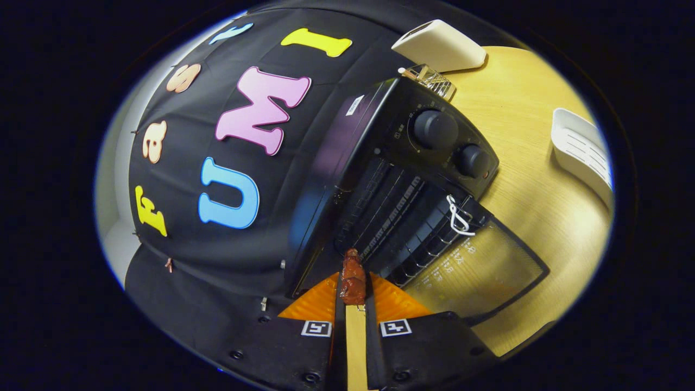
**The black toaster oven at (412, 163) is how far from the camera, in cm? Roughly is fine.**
It's 13 centimetres away.

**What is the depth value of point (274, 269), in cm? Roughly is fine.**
I'd say 81 centimetres.

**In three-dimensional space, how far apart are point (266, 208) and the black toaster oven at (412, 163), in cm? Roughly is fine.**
Best guess: 67 centimetres.

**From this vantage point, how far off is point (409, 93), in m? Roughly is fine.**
Looks like 0.10 metres.

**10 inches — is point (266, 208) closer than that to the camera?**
nope

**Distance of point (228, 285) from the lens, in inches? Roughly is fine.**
Point (228, 285) sits about 29 inches away.

